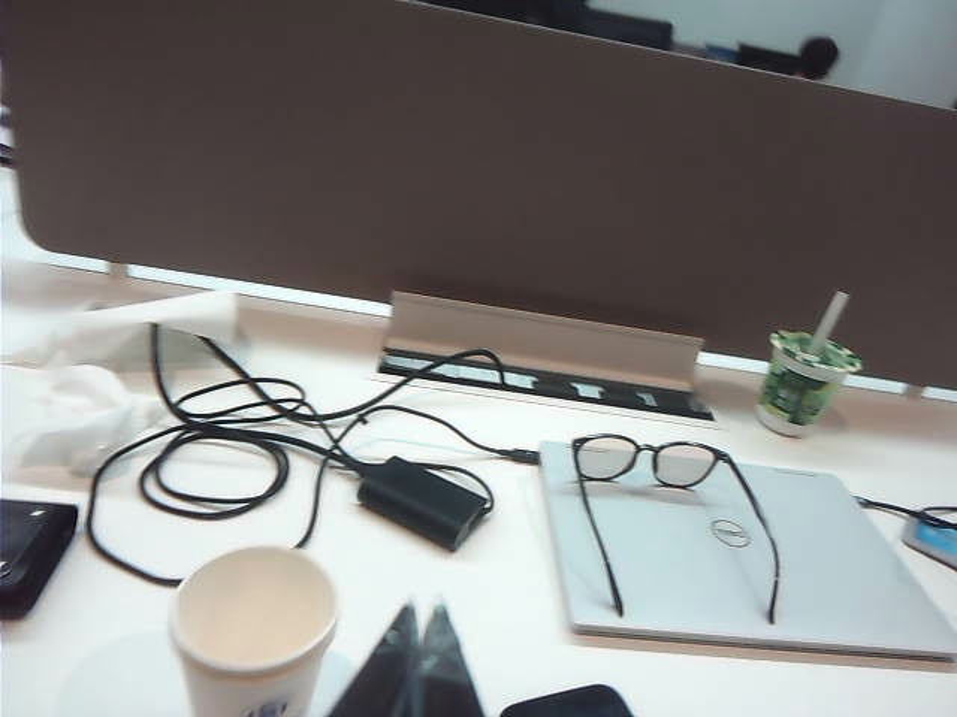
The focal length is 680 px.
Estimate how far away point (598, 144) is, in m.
0.716
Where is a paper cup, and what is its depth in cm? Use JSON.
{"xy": [253, 628], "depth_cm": 34.6}
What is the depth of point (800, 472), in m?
0.656
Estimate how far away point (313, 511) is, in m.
0.510
